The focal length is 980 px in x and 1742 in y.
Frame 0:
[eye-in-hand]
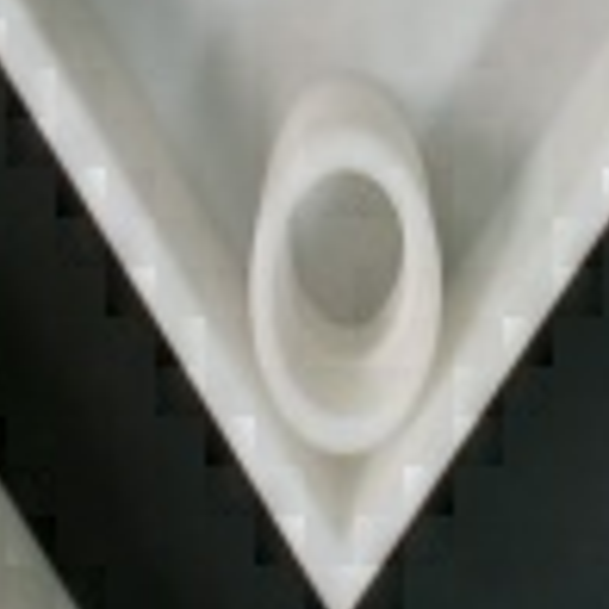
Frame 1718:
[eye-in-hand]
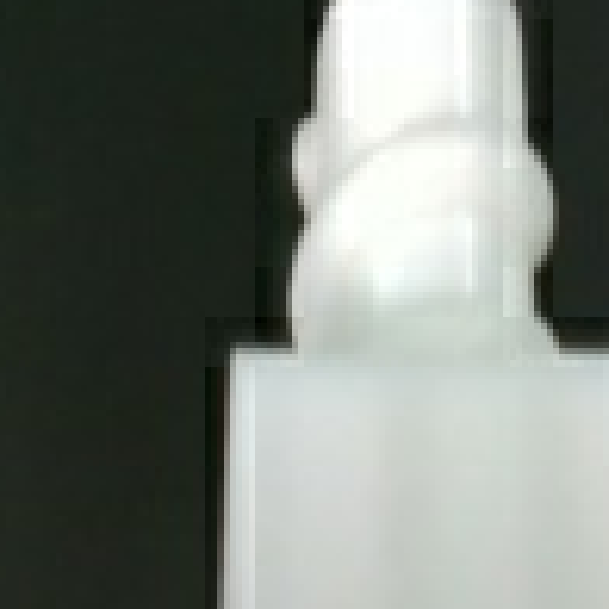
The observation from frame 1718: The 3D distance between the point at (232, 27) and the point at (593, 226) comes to 67 millimetres.
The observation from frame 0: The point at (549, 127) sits 181 millimetres from the camera.
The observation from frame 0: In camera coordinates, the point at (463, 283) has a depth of 179 millimetres.
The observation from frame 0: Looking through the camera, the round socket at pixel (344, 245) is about 187 millimetres away.
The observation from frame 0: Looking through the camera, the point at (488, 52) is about 180 millimetres away.
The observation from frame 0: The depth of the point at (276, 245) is 162 millimetres.
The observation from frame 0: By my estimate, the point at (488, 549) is 202 millimetres from the camera.
